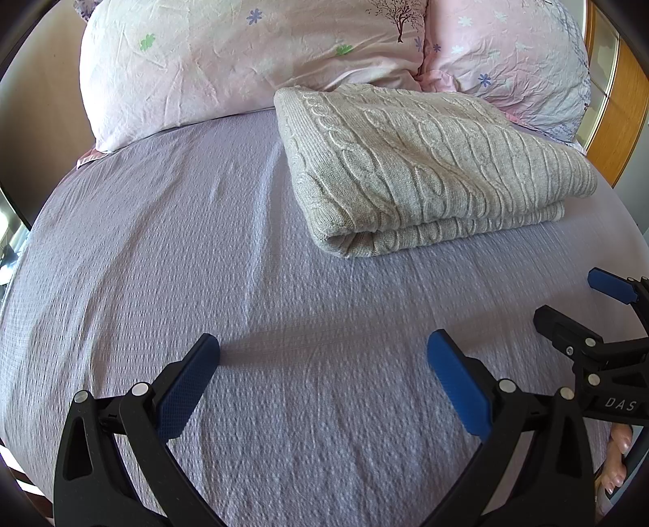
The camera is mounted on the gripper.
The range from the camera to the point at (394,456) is 9 centimetres.
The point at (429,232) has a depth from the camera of 14 centimetres.
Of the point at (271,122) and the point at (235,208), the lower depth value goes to the point at (235,208).
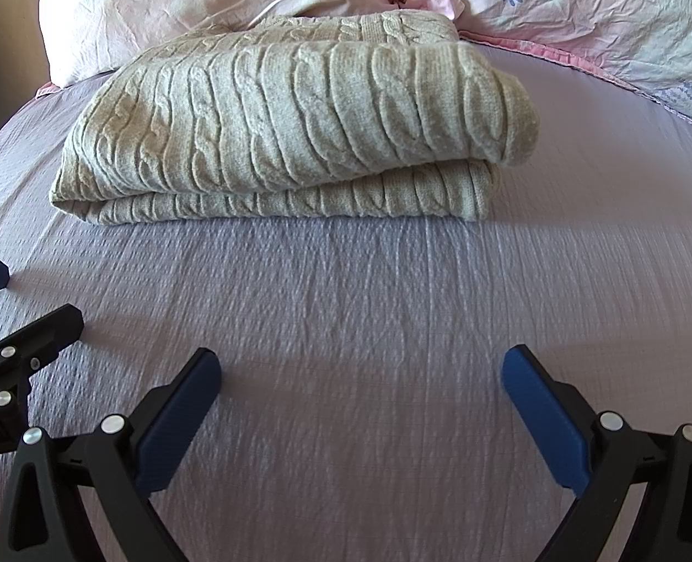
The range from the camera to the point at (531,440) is 11 centimetres.
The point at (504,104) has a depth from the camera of 10 centimetres.
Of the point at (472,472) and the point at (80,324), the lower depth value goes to the point at (472,472).
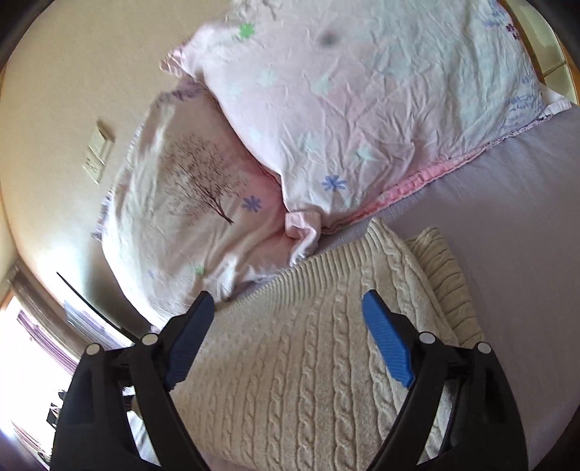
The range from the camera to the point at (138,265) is 35 centimetres.
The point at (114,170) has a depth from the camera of 43 centimetres.
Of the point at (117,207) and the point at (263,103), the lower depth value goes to the point at (263,103).
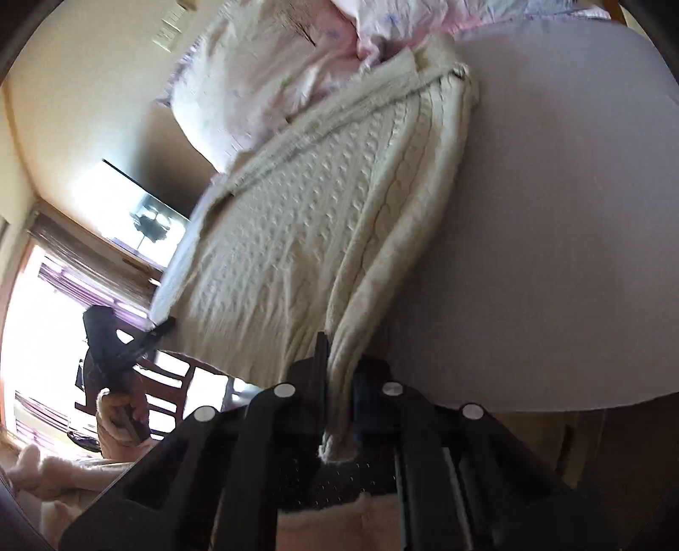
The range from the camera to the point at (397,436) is 6 centimetres.
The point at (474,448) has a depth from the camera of 5 centimetres.
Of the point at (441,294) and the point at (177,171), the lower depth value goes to the point at (441,294).
